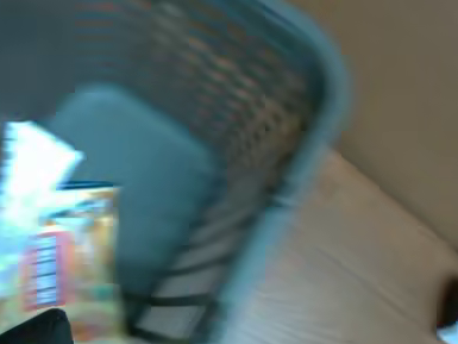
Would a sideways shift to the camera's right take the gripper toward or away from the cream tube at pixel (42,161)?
away from
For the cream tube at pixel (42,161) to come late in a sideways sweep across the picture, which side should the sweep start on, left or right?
right
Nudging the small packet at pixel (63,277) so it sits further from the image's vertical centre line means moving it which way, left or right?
left
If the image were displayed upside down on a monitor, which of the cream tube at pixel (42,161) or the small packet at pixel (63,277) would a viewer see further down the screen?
the cream tube
